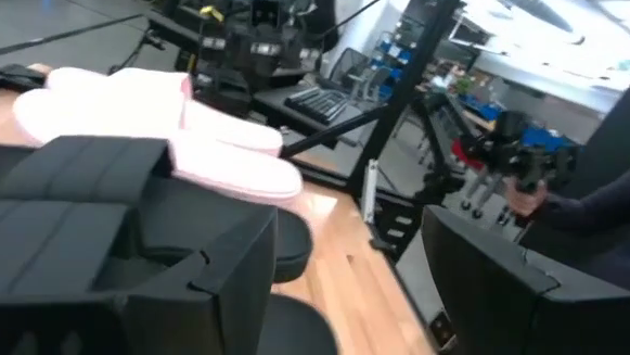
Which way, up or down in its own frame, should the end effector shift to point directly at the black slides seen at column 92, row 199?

Down

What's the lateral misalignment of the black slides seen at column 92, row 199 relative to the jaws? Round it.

13 cm left

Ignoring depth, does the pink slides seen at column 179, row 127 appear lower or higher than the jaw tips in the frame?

Higher

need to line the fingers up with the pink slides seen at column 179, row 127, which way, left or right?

Left

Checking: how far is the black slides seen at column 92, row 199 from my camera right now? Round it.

Roughly 18 cm

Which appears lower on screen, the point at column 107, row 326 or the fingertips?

The point at column 107, row 326

